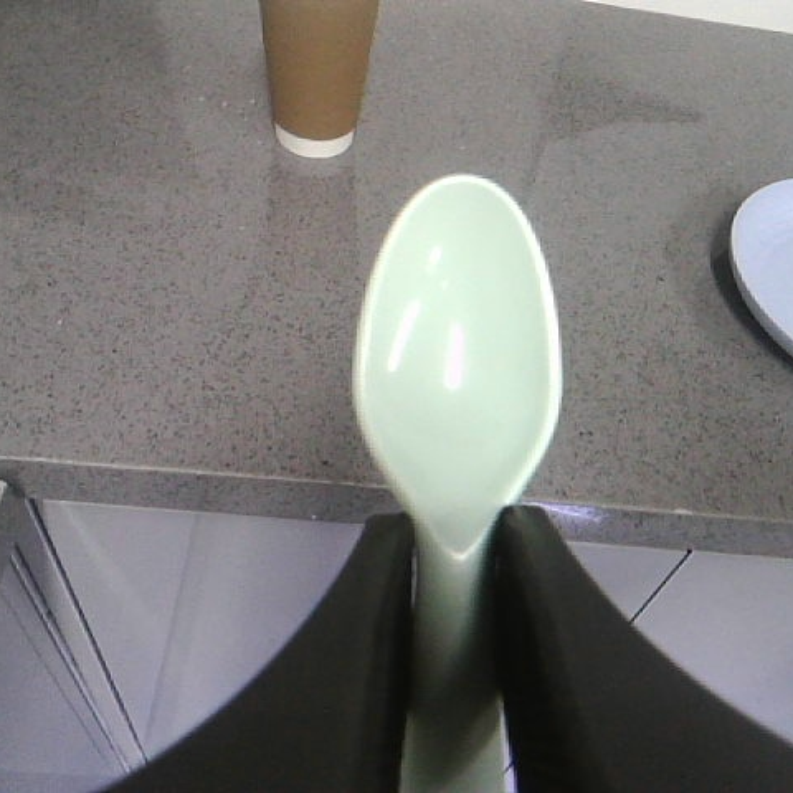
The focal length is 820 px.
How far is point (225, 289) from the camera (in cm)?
51.1
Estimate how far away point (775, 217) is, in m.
0.58
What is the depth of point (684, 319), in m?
0.52
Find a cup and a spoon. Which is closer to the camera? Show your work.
Cup: pixel (316, 40), depth ≈ 52.5 cm
Spoon: pixel (456, 389), depth ≈ 13.4 cm
Compare the depths: 13.4 < 52.5
Answer: spoon
